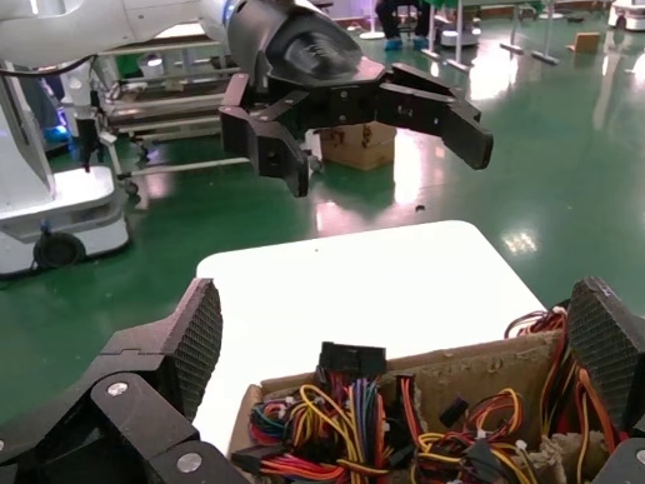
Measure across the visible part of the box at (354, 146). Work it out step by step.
Actual size ≈ 41.9 cm
Endpoints: (321, 146), (394, 146)
Apparent size = 394 - 321 = 73 px
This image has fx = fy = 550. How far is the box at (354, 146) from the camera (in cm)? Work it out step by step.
Depth = focal length * actual size / apparent size = 550 * 41.9 / 73 = 315.7 cm
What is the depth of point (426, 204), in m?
2.542
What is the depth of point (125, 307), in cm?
200.9
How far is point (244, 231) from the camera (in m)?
2.425
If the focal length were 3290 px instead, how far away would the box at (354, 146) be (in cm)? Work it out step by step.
Depth = focal length * actual size / apparent size = 3290 * 41.9 / 73 = 1888.4 cm
